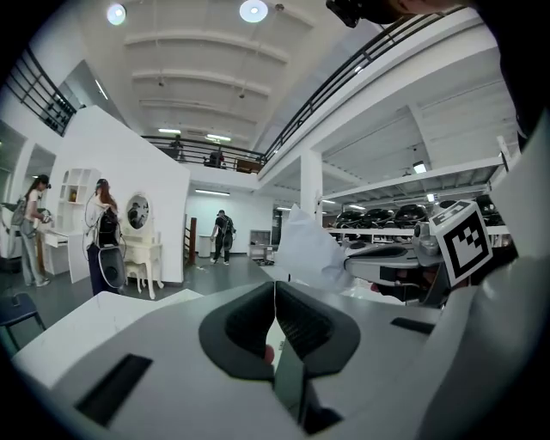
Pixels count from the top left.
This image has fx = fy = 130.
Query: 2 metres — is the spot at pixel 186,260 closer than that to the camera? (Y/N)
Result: N.
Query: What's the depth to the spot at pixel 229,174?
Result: The estimated depth of the spot at pixel 229,174 from the camera is 3.78 metres.
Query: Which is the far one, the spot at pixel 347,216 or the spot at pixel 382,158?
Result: Of the spot at pixel 347,216 and the spot at pixel 382,158, the more distant from the viewpoint is the spot at pixel 382,158.
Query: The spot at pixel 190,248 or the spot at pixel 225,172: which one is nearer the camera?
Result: Of the spot at pixel 190,248 and the spot at pixel 225,172, the shallower in depth is the spot at pixel 190,248.
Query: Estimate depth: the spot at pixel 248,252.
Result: The camera sees the spot at pixel 248,252 at a depth of 5.09 metres.
